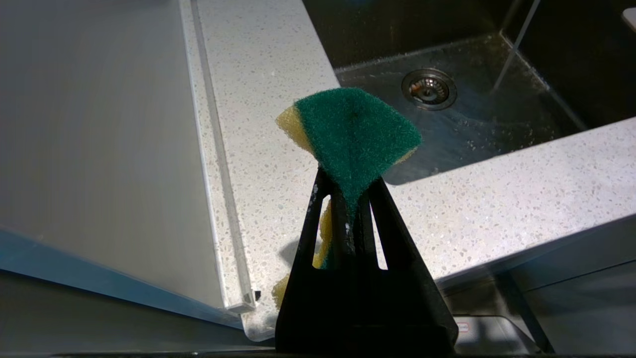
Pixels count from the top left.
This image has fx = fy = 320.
<question>For this image, determine the depth of the point at column 360, row 37.
A. 638 mm B. 2496 mm C. 1262 mm D. 4937 mm</question>
<answer>A</answer>
<question>So how far away from us is the speckled white stone worktop at column 259, row 100 in this picture?
A. 353 mm B. 694 mm</question>
<answer>A</answer>
<question>Depth reading at the point at column 543, row 17?
A. 642 mm B. 1147 mm C. 2051 mm</question>
<answer>A</answer>
<question>So how far away from us is the point at column 498, row 184 in this picture?
A. 944 mm B. 323 mm C. 553 mm</question>
<answer>B</answer>
<question>How far is the point at column 223, row 244 from me, looking through this camera?
A. 145 mm B. 277 mm</question>
<answer>B</answer>
<question>what depth is the point at column 206, row 209 at
A. 620 mm B. 288 mm</question>
<answer>B</answer>
<question>The point at column 424, row 189 or the point at column 242, row 303: which one is nearer the camera?
A. the point at column 424, row 189 B. the point at column 242, row 303</question>
<answer>B</answer>
